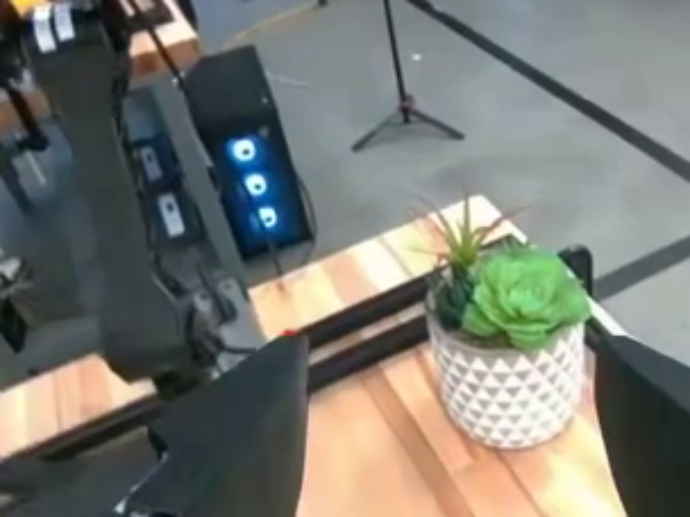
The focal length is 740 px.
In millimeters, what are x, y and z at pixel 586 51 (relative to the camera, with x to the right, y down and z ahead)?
(1021, -875, 3029)

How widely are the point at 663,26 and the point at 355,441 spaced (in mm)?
2956

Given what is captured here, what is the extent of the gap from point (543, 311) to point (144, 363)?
0.33 m

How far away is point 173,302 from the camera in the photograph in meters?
0.63

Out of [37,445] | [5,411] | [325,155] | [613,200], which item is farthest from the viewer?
[325,155]

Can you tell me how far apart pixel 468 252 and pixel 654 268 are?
61.85 inches

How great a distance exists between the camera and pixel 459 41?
3326mm

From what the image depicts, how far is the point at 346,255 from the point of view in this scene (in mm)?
903

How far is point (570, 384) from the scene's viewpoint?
0.62 metres

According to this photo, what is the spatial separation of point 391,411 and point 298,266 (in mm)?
1614

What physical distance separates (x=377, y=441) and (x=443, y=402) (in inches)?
2.88

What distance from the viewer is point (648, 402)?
0.09 metres

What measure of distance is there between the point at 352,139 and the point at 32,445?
2.21 metres

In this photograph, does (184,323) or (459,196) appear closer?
(184,323)

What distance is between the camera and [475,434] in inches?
25.69

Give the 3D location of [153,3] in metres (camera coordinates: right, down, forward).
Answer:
(-0.452, -0.608, 1.783)

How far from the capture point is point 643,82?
2746 mm

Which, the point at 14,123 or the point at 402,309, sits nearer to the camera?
the point at 402,309

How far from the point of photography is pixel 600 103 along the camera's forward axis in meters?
2.70

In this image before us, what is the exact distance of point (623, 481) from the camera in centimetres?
9.5

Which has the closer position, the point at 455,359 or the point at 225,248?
the point at 455,359

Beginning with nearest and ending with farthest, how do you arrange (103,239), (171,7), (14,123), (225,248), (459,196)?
(103,239)
(14,123)
(171,7)
(225,248)
(459,196)

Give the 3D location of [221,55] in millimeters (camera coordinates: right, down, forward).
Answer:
(-382, -637, 2338)
